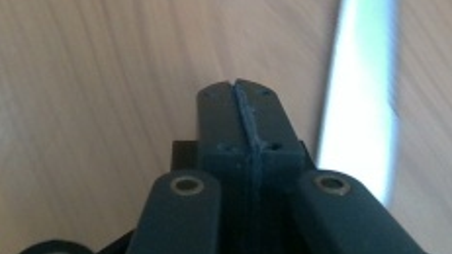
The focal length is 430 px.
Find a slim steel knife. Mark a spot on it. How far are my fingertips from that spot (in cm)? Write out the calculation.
Where the fingertips would meet: pixel (226, 116), depth ≈ 11.2 cm
Slim steel knife: pixel (364, 43), depth ≈ 12.8 cm
Ahead = object depth - fingertip depth = 12.8 - 11.2 = 1.6 cm
Right of the fingertips ≈ 4.3 cm
Down from the fingertips ≈ -2.1 cm
Total distance = sqrt(ahead^2 + right^2 + down^2) = sqrt(1.6^2 + 4.3^2 + (-2.1)^2) = 5.0 cm
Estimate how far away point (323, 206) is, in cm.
6.5
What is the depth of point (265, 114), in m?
0.088
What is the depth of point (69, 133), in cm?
14.0
